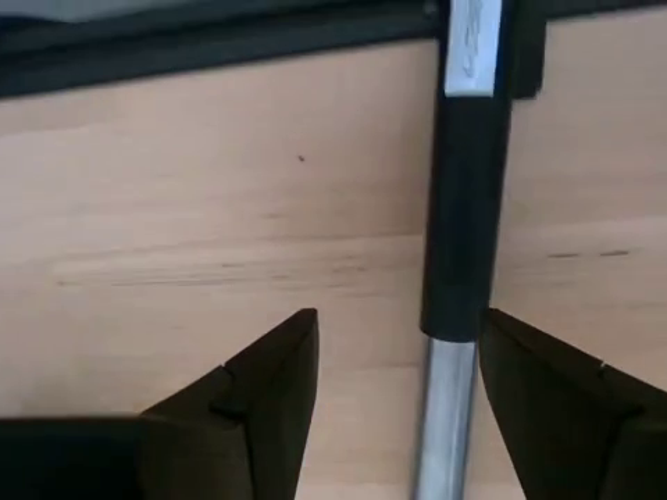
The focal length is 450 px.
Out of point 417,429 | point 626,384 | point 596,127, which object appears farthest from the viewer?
point 417,429

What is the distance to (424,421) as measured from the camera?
0.152 m

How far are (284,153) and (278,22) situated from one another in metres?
0.040

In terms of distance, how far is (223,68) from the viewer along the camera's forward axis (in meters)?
0.148

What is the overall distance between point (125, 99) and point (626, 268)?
0.173 meters

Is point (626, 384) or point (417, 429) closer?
point (626, 384)

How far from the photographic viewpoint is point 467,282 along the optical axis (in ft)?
0.434

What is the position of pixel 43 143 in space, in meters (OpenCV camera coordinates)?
(-0.102, -0.038, 0.165)

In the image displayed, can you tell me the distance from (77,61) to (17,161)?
44mm

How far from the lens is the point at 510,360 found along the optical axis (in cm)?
8.4

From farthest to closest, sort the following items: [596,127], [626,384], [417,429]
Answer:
[417,429] > [596,127] > [626,384]

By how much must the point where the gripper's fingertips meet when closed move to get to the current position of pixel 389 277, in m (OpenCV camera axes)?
(0.003, -0.011, 0.042)

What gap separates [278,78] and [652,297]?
138 mm

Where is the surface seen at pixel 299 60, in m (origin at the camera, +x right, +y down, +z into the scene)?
(-0.011, -0.060, 0.143)

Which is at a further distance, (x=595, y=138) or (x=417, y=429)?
(x=417, y=429)

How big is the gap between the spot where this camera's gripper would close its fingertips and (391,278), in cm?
4.4

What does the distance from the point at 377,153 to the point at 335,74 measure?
0.091ft

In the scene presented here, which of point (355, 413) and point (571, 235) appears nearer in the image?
point (571, 235)

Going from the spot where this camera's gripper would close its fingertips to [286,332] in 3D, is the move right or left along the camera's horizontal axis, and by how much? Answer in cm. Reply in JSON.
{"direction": "left", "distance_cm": 2.6}

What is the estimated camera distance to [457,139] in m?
0.124

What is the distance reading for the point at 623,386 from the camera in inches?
2.47

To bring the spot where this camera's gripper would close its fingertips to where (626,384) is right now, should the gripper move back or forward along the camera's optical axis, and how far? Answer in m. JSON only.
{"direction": "back", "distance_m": 0.045}

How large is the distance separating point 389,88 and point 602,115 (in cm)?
6.4

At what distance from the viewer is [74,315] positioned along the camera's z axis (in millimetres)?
177

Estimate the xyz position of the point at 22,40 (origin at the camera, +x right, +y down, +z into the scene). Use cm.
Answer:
(-10.5, -7.1, 15.8)

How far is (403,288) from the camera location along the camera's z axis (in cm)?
15.1

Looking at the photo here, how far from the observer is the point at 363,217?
0.488ft
